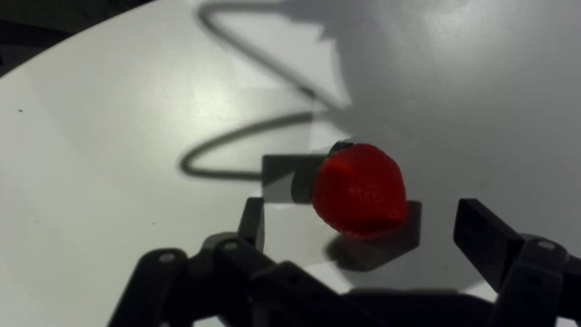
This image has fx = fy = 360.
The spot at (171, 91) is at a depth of 7.7 inches.
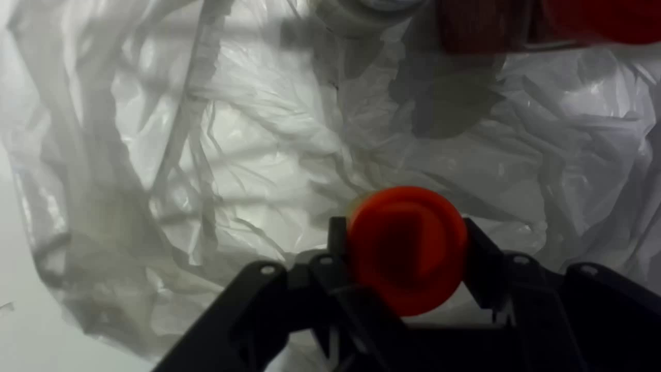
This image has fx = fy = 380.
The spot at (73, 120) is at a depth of 5.5 inches.
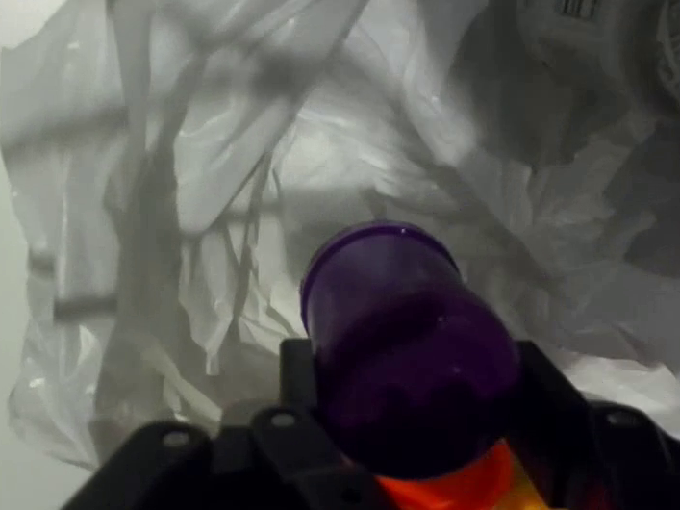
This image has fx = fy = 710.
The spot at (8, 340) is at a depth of 9.8 inches.
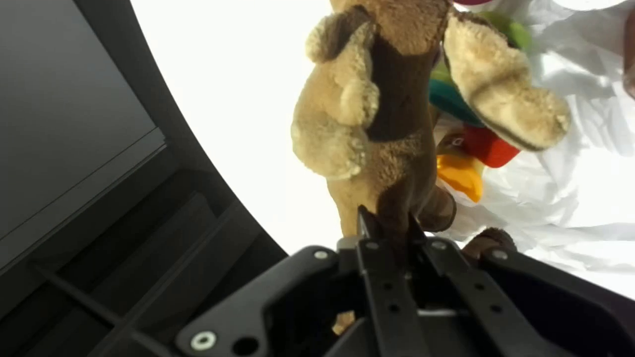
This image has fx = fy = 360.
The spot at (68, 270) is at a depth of 60.4 inches.
